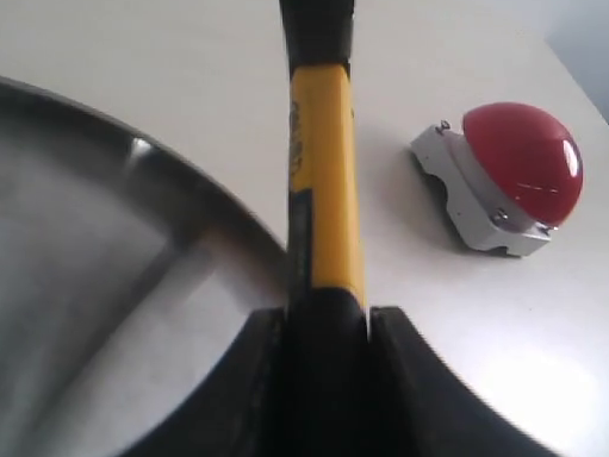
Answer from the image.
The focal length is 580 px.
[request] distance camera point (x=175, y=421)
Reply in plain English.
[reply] It's 2.9 inches away.
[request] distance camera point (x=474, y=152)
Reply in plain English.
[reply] It's 13.4 inches away.
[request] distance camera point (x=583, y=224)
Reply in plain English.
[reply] It's 20.1 inches away.
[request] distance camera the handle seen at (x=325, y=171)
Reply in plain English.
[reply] It's 4.3 inches away.
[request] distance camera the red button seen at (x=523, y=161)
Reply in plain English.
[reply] It's 13.2 inches away.
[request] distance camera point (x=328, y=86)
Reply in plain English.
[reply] It's 4.6 inches away.
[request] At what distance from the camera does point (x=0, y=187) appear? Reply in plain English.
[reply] Its depth is about 7.4 inches.
